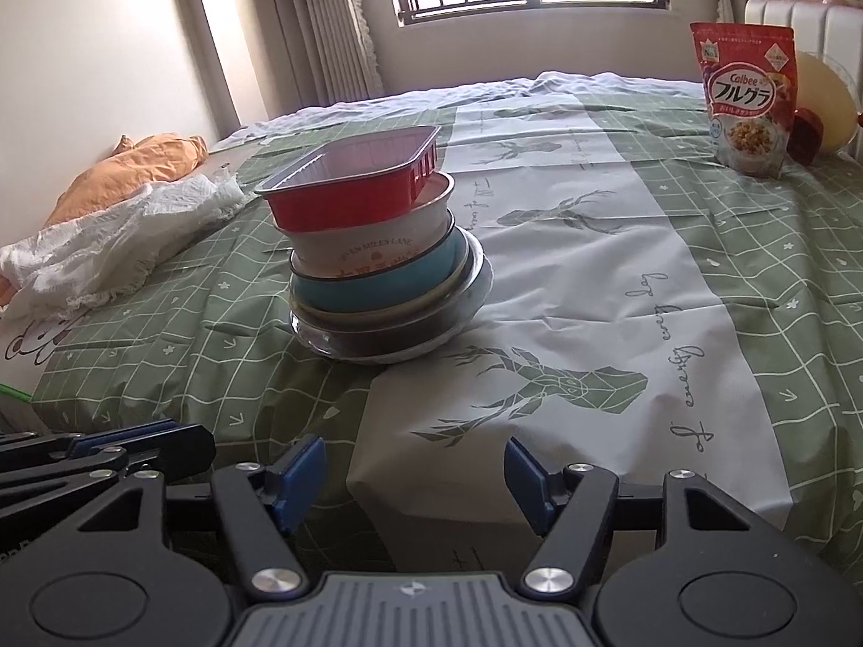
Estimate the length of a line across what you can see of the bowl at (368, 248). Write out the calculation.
Actual size ≈ 12.1 cm
Opposite edges: (297, 264), (445, 206)
Apparent size = √((445 − 297)² + (264 − 206)²) = 159 px
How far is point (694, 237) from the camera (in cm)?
43.3
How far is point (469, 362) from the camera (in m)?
0.348
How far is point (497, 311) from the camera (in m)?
0.402
